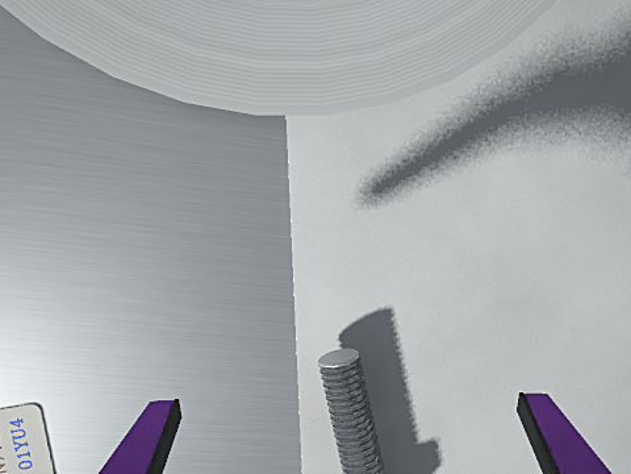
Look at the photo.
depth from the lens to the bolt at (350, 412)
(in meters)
0.202 m
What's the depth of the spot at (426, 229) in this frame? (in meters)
0.218 m
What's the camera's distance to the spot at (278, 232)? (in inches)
8.4 in
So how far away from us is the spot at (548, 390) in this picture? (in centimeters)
23.1 cm
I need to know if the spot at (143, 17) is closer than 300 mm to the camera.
yep
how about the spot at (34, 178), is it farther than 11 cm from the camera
yep
